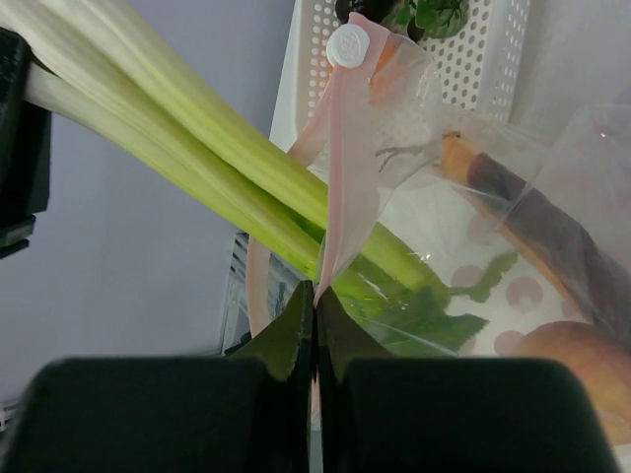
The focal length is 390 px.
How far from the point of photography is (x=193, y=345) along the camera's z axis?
811 mm

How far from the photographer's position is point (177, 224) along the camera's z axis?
0.67m

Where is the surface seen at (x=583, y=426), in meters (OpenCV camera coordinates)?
(0.021, 0.015, 0.031)

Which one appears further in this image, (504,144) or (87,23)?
(504,144)

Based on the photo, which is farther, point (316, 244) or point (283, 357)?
point (316, 244)

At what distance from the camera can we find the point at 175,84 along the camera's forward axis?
14.4 centimetres

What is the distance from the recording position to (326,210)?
0.16 meters

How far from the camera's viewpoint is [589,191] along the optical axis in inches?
11.32

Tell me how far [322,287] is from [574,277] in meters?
0.24

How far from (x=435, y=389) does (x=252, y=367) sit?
0.054 feet

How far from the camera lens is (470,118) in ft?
1.15

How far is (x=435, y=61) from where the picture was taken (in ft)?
1.26

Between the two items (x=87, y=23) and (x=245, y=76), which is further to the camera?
(x=245, y=76)

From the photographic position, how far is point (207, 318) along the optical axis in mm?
801

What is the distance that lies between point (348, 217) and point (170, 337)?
71.8cm

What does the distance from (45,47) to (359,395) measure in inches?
6.85

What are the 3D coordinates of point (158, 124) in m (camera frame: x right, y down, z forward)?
(-0.064, -0.046, 0.151)
